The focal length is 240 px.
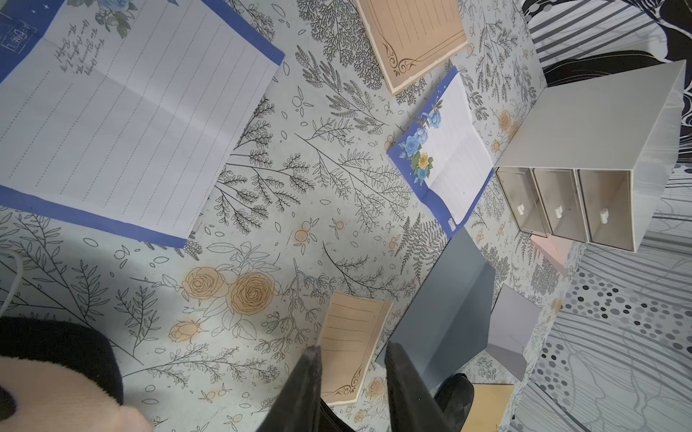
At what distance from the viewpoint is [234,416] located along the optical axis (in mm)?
236

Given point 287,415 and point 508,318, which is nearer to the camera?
point 287,415

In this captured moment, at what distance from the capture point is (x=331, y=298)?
10.51 inches

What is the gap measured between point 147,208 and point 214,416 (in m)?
0.189

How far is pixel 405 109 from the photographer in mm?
274

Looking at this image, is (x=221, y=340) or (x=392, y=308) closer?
(x=221, y=340)

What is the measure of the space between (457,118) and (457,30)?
0.093m

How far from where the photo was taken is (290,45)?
7.96 inches

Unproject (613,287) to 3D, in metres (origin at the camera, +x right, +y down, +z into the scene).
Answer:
(0.700, 0.175, 0.645)

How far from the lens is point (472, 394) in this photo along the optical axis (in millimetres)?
401

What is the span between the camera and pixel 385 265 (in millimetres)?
300

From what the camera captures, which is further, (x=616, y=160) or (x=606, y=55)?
(x=606, y=55)

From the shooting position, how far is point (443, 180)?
0.318 meters

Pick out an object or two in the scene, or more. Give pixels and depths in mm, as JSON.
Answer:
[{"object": "desk", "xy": [319, 242], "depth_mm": 249}, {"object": "folded letter paper", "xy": [351, 337], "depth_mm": 291}, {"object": "grey envelope", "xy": [448, 300], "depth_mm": 376}]

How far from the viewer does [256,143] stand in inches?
7.98

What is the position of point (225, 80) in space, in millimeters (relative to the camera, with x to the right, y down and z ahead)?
(-94, -97, 182)

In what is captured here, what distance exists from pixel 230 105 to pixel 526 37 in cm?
42.5

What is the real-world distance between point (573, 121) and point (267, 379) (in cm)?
48.0
